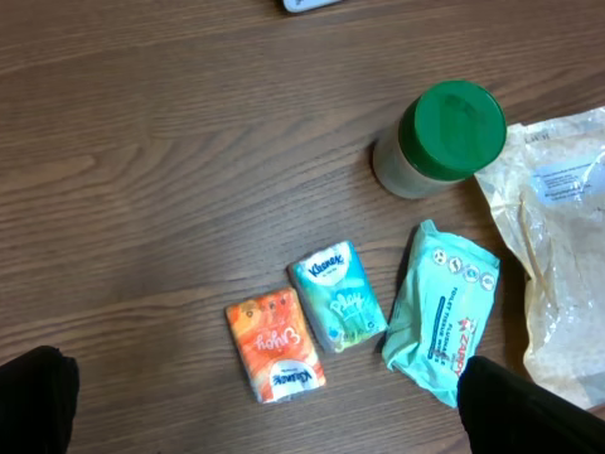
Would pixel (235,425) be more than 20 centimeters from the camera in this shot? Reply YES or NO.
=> YES
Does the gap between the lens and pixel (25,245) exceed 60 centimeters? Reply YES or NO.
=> NO
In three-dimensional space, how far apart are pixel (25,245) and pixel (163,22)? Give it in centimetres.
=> Approximately 22 centimeters
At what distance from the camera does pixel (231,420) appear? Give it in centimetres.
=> Approximately 31 centimeters
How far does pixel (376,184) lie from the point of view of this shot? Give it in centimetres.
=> Approximately 36 centimeters
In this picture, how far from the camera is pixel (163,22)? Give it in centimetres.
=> Approximately 35 centimeters
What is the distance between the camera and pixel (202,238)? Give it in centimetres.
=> Approximately 32 centimeters
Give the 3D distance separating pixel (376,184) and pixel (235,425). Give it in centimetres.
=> Approximately 22 centimeters
